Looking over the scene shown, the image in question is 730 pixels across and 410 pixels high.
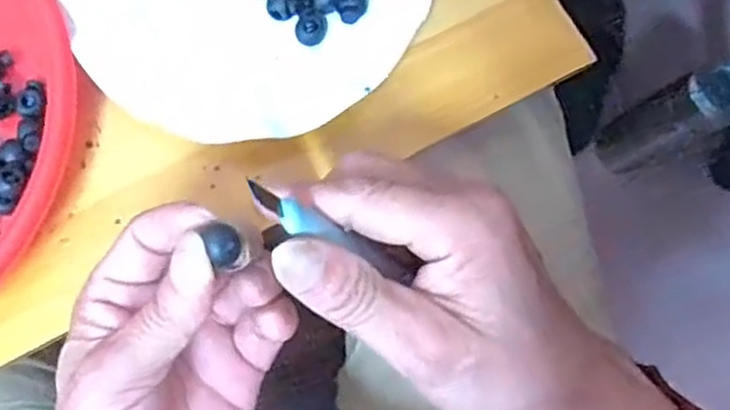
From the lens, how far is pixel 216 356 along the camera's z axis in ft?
0.93

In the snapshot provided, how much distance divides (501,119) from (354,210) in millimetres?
169

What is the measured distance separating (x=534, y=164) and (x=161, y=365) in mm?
260

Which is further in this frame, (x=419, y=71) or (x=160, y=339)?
(x=419, y=71)

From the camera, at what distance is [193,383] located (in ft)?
0.92

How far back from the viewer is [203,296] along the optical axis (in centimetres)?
23.8

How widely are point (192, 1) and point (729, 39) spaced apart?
31.73 inches

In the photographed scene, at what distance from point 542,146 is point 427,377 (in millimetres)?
219

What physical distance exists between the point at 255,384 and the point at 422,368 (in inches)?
3.08

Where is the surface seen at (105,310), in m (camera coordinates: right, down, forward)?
(-0.101, 0.041, 0.263)

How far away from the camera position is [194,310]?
23.9 cm

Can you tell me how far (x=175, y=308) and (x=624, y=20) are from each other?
0.87m

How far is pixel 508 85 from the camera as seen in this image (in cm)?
38.4

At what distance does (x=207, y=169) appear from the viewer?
13.83 inches

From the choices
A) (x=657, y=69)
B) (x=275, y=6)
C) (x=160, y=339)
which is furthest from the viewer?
(x=657, y=69)

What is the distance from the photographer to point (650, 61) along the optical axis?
970 mm

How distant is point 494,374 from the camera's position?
0.25 m

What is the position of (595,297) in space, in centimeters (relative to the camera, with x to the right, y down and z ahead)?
(12.9, 5.3, 45.0)

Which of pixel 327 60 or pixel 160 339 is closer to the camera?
pixel 160 339

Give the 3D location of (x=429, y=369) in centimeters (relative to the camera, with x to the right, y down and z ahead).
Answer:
(2.0, 5.4, 24.7)

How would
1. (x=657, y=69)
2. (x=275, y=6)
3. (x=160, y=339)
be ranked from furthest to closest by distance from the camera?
(x=657, y=69)
(x=275, y=6)
(x=160, y=339)

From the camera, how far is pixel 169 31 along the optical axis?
14.16 inches
